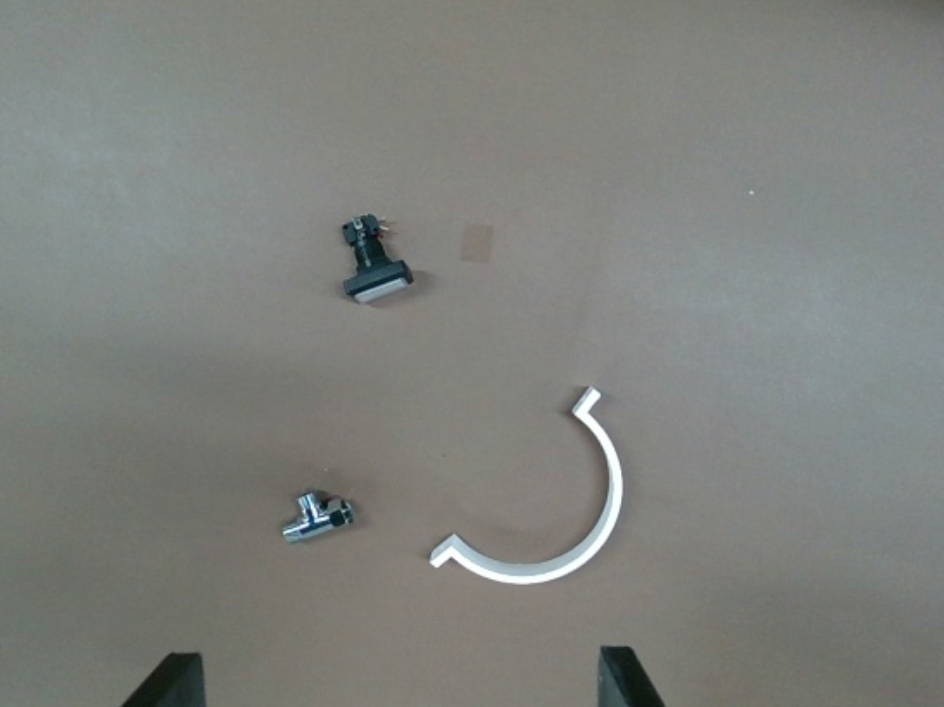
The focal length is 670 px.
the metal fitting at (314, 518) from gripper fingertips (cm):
40
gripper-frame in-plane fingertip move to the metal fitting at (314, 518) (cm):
10 to the left, then 6 down
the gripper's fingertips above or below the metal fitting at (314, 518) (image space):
below
